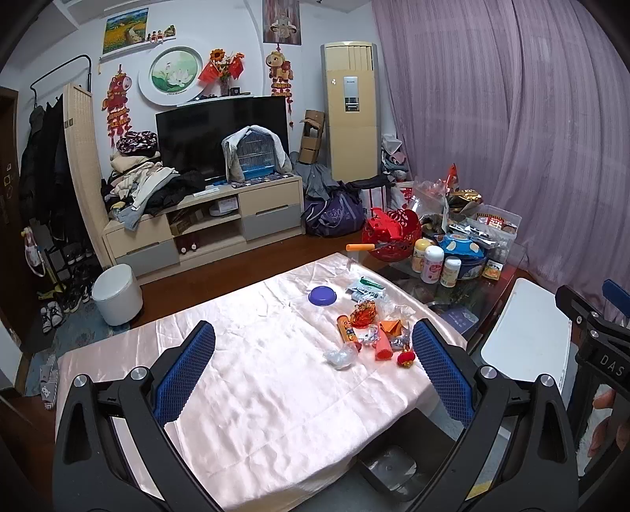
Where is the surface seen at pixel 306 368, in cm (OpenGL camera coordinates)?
(-1.9, -23.5, -45.7)

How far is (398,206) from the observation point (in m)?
2.01

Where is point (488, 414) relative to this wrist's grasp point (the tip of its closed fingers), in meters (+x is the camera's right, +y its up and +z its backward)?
(0.052, -0.014, 0.084)

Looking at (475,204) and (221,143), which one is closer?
(475,204)

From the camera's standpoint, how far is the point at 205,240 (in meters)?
1.69

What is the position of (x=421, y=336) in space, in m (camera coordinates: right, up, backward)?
(0.051, -0.040, -0.104)

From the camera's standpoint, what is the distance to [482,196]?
1.53 metres

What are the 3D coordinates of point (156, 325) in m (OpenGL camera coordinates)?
(-0.445, -0.201, -0.548)

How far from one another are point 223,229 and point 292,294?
1321 millimetres

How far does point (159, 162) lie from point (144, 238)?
23.47 inches

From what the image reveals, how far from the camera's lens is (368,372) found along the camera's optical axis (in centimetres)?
43.7

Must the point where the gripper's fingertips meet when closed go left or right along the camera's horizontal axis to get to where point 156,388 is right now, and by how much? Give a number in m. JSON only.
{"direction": "left", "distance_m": 0.056}

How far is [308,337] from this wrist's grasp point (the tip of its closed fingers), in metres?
0.43

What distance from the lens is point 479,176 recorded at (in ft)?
4.92

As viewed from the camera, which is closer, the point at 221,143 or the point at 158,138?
the point at 158,138

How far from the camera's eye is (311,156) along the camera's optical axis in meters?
1.94

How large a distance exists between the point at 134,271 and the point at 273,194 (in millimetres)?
1140

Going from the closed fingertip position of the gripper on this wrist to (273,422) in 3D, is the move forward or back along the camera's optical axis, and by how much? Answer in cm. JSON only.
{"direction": "forward", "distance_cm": 21.8}

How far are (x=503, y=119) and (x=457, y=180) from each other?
0.93 m

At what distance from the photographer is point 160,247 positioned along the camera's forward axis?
1.38 m

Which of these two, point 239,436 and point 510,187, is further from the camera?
point 510,187

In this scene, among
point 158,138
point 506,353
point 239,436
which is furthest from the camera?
point 158,138

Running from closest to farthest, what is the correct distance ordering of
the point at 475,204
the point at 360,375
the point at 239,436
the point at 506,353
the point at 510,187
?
the point at 239,436, the point at 360,375, the point at 506,353, the point at 475,204, the point at 510,187

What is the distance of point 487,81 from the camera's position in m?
1.08

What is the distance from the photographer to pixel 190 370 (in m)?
0.08

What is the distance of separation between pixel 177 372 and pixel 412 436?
2.297 feet

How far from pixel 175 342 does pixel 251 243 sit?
1.30 meters
